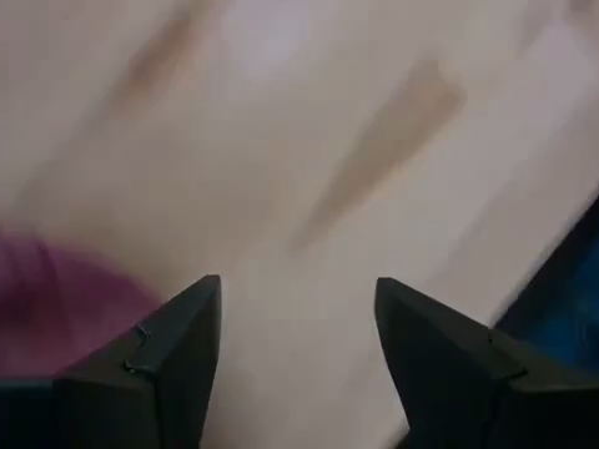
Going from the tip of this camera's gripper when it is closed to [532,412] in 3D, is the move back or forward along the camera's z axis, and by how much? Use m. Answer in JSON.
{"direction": "back", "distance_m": 0.056}

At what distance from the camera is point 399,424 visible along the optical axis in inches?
9.63

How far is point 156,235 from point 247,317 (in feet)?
0.199

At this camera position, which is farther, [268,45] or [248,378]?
[248,378]

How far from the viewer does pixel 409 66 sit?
0.210 meters

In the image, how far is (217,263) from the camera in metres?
0.190

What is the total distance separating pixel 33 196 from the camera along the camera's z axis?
15.7 centimetres

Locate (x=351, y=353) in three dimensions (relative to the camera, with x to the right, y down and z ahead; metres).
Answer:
(0.028, 0.071, 0.225)

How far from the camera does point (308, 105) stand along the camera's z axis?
0.194 m

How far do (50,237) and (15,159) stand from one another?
0.034 metres

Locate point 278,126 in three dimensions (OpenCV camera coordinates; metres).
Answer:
(-0.010, -0.046, 0.190)

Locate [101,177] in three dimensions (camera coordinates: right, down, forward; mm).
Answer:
(-84, -20, 166)

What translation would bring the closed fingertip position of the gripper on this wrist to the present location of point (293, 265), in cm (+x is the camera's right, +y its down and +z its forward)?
(-0.5, 0.0, 9.4)

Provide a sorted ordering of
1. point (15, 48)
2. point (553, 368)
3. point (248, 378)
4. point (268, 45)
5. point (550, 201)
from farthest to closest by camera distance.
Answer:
1. point (550, 201)
2. point (248, 378)
3. point (268, 45)
4. point (15, 48)
5. point (553, 368)

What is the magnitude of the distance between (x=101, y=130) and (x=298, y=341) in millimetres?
139

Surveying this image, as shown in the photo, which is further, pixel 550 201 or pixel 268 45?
pixel 550 201

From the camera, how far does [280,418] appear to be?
215 mm

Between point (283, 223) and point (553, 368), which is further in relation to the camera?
point (283, 223)

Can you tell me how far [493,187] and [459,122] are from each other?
45 mm

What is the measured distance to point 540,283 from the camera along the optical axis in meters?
0.257

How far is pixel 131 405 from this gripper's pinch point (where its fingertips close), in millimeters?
64

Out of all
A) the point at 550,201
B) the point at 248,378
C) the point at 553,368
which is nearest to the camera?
the point at 553,368

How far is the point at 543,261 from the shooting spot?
10.24 inches

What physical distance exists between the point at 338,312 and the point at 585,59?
0.211 metres

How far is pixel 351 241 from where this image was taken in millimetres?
214

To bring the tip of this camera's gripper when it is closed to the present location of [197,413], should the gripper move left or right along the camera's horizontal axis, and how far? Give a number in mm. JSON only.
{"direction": "left", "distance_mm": 24}

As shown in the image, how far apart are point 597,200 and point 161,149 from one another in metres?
0.244
